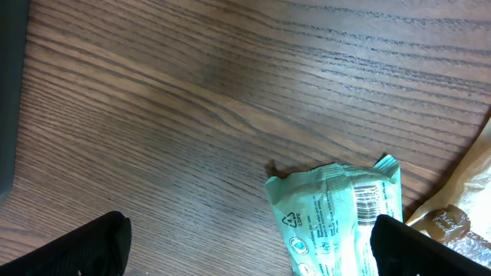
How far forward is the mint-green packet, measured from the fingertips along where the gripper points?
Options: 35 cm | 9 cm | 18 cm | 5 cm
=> 5 cm
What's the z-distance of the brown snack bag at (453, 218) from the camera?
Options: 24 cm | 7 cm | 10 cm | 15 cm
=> 15 cm
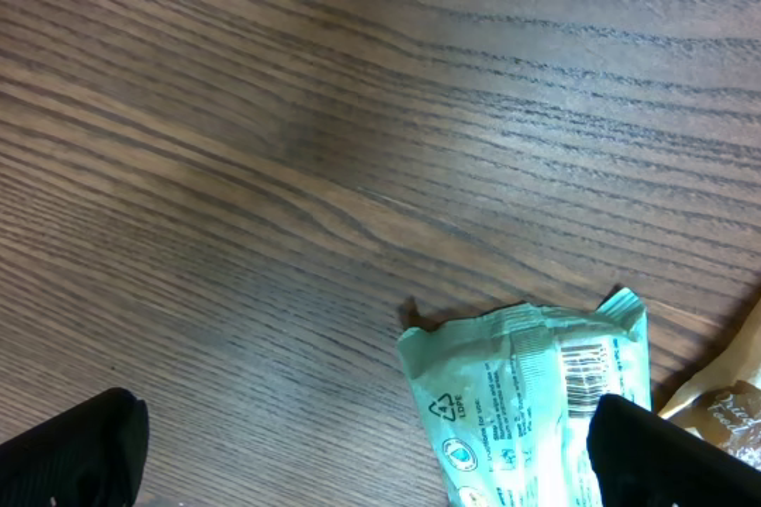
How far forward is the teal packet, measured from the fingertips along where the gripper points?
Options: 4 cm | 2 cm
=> 4 cm
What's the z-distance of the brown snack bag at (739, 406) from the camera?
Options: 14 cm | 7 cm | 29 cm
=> 14 cm
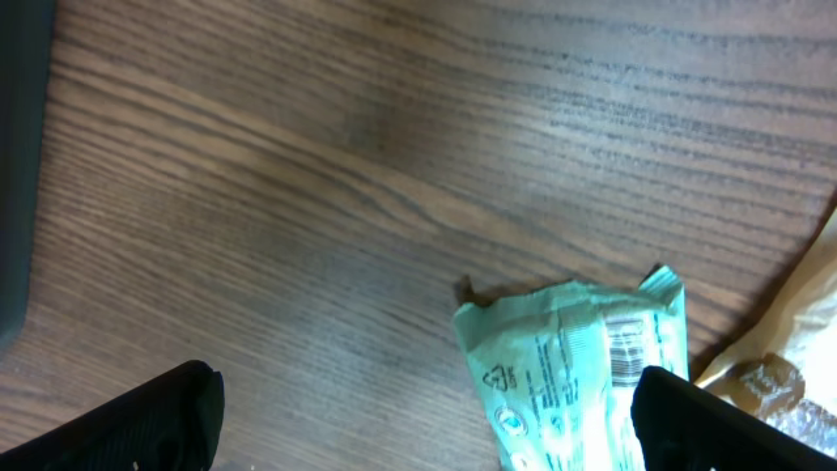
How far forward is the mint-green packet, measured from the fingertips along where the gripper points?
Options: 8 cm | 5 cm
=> 5 cm
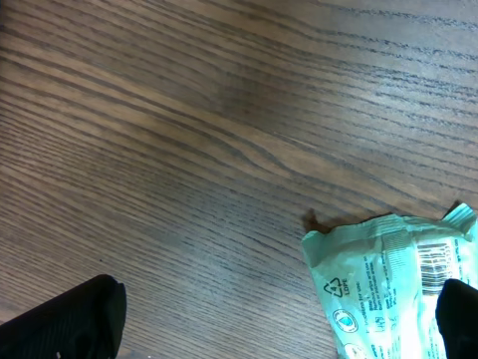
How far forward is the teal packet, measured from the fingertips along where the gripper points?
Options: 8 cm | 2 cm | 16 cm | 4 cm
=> 4 cm
